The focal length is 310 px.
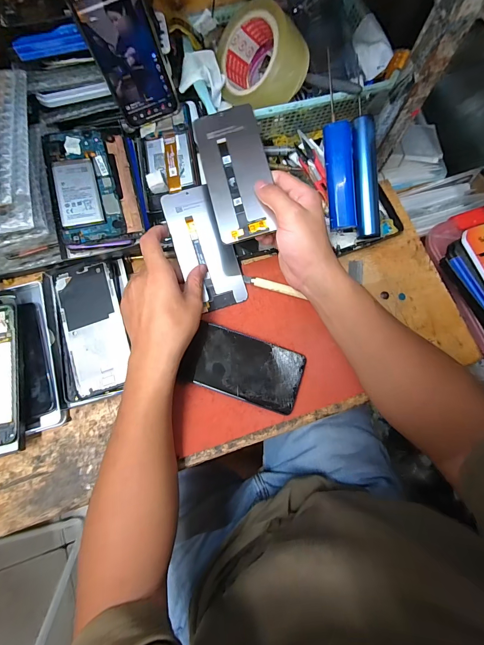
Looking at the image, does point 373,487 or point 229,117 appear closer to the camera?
point 229,117

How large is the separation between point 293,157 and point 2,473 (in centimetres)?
53.7

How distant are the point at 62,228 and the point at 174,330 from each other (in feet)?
0.58

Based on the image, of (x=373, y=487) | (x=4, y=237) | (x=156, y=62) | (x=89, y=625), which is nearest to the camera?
(x=89, y=625)

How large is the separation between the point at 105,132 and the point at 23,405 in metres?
0.34

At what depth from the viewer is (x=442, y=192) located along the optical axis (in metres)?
0.55

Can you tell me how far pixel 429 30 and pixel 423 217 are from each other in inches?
11.83

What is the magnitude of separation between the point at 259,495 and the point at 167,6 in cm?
72.3

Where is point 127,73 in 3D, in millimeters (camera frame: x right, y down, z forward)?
(-138, -301, 373)

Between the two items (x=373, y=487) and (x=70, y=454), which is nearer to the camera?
(x=70, y=454)

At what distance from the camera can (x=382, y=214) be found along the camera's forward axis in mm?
435

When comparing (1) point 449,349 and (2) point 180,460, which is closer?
(2) point 180,460

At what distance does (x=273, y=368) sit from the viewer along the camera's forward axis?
370 millimetres

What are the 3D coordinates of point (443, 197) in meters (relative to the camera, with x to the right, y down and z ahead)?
(0.354, -0.219, 0.542)

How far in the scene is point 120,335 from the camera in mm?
379

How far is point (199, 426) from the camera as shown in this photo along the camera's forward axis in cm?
36.5

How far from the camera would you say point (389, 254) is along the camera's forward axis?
428 millimetres

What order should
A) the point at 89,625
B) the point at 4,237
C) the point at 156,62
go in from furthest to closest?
the point at 156,62 → the point at 4,237 → the point at 89,625

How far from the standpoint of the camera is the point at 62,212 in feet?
1.16

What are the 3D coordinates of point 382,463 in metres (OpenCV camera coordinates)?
(0.231, 0.232, 0.516)

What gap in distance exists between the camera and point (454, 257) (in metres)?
0.41

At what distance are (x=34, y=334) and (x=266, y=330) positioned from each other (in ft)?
0.92

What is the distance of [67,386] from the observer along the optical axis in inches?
14.57
